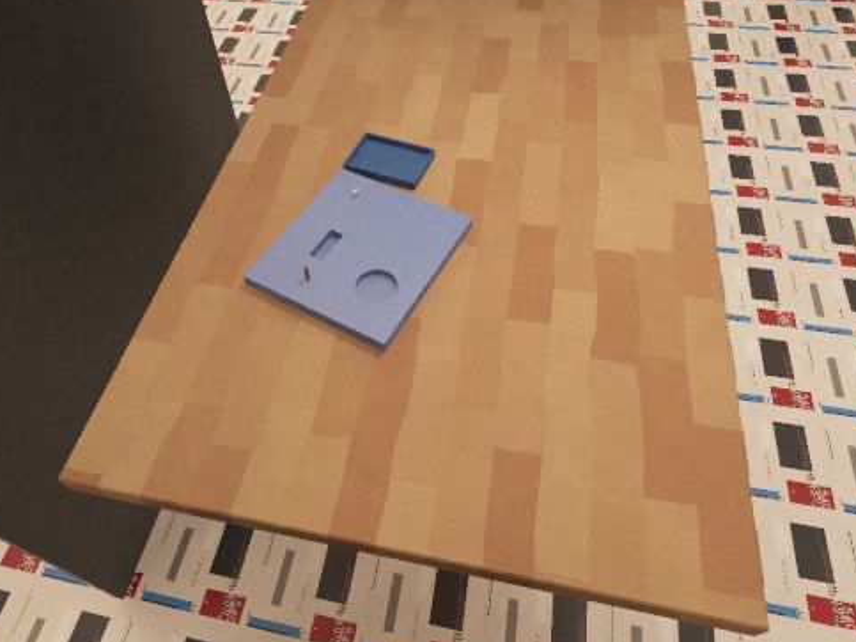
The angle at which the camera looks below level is 55°.
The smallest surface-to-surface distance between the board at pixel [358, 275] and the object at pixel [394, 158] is 1.1 cm.
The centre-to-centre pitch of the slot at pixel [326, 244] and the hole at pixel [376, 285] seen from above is 8.5 cm.
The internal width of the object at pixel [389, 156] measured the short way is 6.3 cm.
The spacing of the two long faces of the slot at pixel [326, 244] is 1.8 cm.
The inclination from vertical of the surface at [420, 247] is 90°.
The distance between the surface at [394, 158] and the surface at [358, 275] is 20.9 cm.
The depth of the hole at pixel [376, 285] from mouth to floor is 0.9 cm.
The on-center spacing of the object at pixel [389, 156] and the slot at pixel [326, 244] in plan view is 16.8 cm.
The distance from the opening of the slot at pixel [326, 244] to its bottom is 1.0 cm.
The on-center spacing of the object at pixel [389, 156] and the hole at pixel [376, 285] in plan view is 21.4 cm.
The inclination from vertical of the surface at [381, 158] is 90°.
